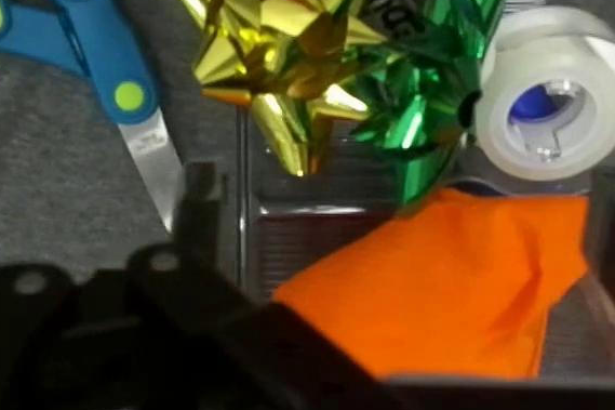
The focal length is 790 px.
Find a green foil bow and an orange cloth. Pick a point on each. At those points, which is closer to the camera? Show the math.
Green foil bow: pixel (420, 88), depth ≈ 19.7 cm
Orange cloth: pixel (429, 299), depth ≈ 22.4 cm
Depths: 19.7 < 22.4
Closer to the camera: green foil bow
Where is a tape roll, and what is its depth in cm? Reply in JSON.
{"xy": [564, 106], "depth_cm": 23.8}
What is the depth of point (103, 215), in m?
0.289
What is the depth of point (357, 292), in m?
0.226
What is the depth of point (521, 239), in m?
0.221
